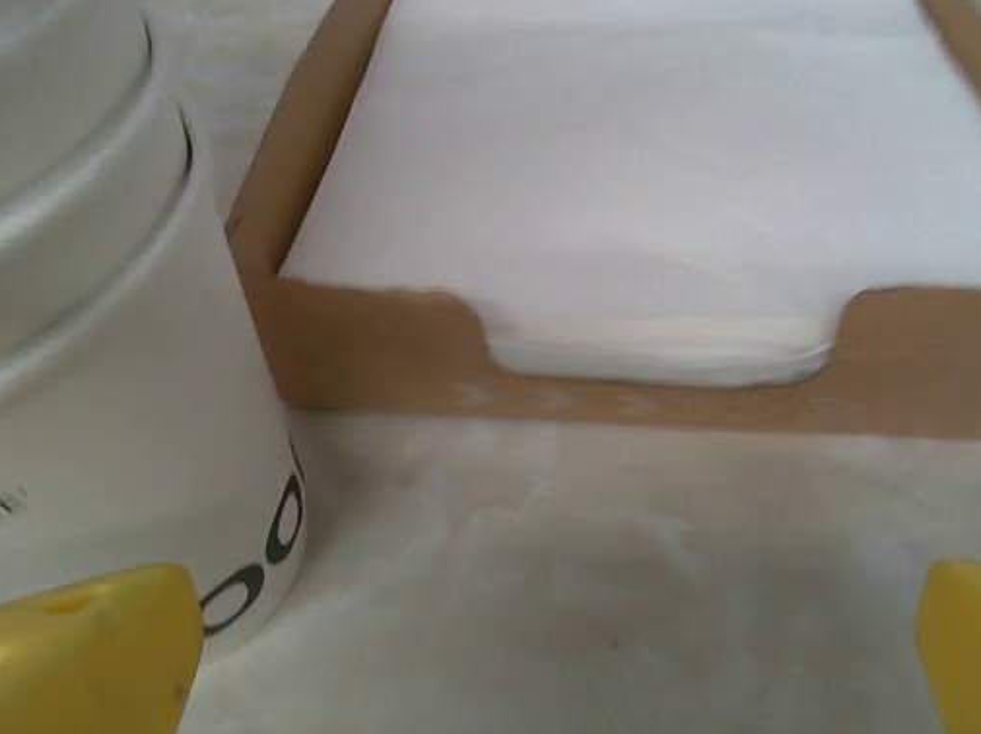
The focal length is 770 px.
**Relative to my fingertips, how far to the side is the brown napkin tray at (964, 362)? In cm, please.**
9.6 to the right

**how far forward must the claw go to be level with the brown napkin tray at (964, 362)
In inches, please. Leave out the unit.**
3.4

